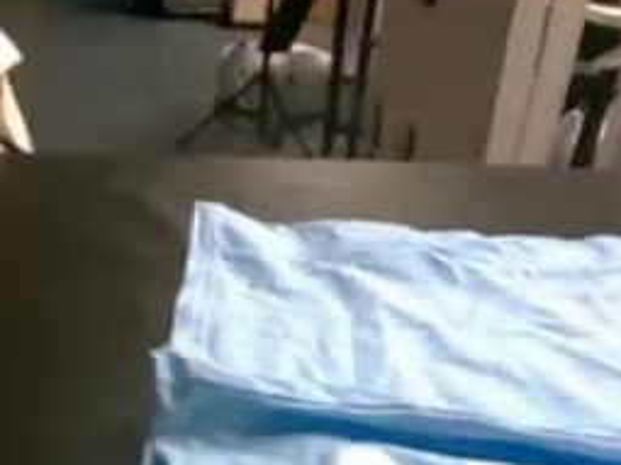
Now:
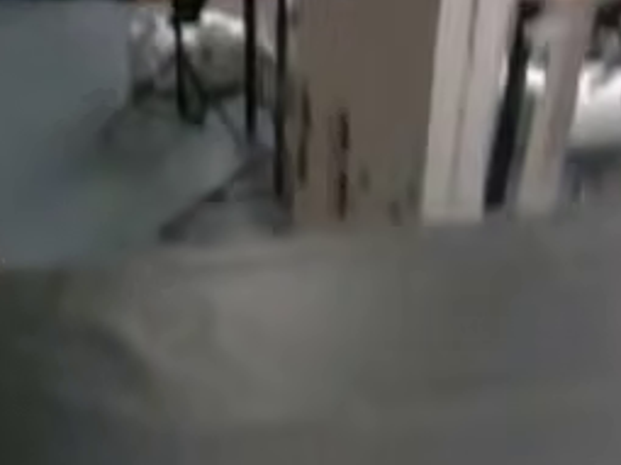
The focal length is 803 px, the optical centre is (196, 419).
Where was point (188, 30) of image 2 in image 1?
[277, 55]
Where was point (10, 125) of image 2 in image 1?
[95, 124]
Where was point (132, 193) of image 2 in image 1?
hidden
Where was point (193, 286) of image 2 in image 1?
[226, 180]
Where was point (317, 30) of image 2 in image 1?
[397, 48]
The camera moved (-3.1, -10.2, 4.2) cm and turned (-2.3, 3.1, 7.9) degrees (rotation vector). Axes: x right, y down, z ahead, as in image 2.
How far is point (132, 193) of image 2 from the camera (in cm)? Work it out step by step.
Match in image 1: hidden, so can't triangulate
Estimated depth: about 278.0 cm
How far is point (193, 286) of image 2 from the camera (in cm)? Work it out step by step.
Match in image 1: (226, 180)
Lens distortion: small
Corrected for the turn = (226, 180) rotated by (2.3, -3.1, -7.9) degrees = (147, 146)
Shift in y = 146 - 286 = -140 px
Pixels from centre = 146 - 419 = -273 px
Depth = (focal length * move down - pixels from centre * move ahead) / shift = (803 * (-10.2) - (-273) * 4.2) / (-140) = (-8190.6 - (-1146.6)) / (-140) = -7044 / (-140) = 50.3 cm
